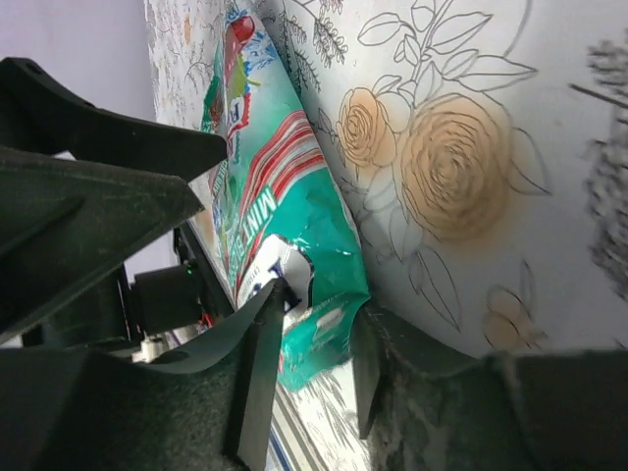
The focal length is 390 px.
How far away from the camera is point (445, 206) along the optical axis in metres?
0.105

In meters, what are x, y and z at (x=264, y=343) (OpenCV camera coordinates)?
(-0.012, 0.023, 0.084)

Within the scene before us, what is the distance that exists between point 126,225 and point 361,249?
0.082 meters

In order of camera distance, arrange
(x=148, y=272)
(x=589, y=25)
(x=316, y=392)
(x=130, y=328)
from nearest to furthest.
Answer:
(x=589, y=25) → (x=316, y=392) → (x=130, y=328) → (x=148, y=272)

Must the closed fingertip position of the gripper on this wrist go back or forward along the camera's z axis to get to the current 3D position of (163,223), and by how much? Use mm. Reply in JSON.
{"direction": "back", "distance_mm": 22}

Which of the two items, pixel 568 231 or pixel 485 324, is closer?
pixel 568 231

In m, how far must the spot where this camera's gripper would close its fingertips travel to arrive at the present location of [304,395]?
0.101

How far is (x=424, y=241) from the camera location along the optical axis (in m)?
0.114

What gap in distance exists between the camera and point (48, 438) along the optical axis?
0.098ft

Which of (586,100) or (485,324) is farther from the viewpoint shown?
(485,324)

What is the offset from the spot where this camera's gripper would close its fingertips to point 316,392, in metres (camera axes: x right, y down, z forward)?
(0.000, 0.062, 0.054)

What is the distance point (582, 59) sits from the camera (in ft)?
0.231

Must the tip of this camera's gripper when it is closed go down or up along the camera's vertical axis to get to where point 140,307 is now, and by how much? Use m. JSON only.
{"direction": "down", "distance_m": 0.043}

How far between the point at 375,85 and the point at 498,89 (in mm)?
45

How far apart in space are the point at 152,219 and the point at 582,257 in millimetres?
118

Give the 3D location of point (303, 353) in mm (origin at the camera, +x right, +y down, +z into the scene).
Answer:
(-5, 44, 147)

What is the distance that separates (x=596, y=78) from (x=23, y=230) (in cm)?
15.3

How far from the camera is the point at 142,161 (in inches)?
8.47

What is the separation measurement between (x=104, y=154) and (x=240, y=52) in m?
0.106

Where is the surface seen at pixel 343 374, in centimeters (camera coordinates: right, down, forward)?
(0.5, 2.6, 7.3)

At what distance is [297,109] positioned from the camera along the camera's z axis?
149mm

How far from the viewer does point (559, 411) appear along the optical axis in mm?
31

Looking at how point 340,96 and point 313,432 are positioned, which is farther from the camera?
point 313,432

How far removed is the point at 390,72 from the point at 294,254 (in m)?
0.067

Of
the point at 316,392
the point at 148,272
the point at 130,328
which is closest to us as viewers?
the point at 316,392

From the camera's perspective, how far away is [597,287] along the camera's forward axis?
75 mm

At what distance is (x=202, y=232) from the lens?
37.9 centimetres
